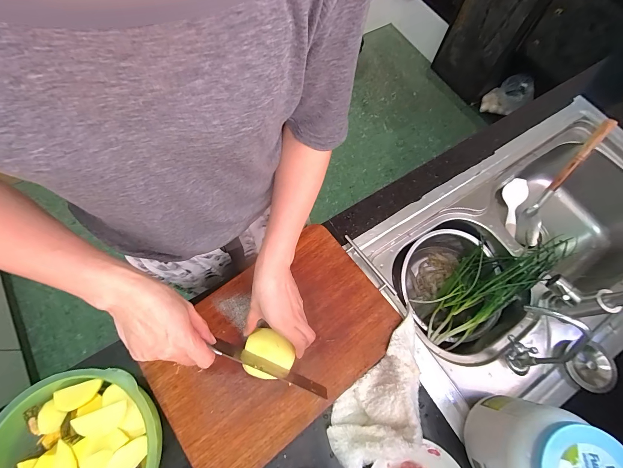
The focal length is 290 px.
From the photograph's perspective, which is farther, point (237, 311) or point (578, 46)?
point (578, 46)

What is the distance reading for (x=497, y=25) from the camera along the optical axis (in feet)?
4.166

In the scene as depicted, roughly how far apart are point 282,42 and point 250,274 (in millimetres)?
393

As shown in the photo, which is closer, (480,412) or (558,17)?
(480,412)

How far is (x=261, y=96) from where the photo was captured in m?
0.224

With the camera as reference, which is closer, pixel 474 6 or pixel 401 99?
pixel 474 6

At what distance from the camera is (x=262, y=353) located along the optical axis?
17.34 inches

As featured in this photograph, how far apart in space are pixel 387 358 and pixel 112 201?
1.557 ft

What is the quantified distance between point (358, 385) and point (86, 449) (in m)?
0.400

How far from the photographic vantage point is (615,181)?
0.749 meters

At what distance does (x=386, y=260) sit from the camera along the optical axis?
612 mm

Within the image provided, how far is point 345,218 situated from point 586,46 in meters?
1.324

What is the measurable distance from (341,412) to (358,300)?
0.185 metres

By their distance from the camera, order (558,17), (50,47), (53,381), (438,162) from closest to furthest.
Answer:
(50,47)
(53,381)
(438,162)
(558,17)

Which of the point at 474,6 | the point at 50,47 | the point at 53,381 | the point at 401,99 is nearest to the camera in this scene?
the point at 50,47

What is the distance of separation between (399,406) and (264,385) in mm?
220

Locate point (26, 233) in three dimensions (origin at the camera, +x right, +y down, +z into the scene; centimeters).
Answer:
(-29.2, -0.1, 29.6)

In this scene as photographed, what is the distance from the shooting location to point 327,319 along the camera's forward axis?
0.520 m

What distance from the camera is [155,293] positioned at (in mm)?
333

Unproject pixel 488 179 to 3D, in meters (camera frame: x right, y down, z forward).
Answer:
(0.414, -0.127, 0.677)

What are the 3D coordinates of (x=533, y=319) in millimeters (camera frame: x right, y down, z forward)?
(448, 173, 585)

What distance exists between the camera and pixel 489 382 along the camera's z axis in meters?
0.533

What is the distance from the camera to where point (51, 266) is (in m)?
0.301
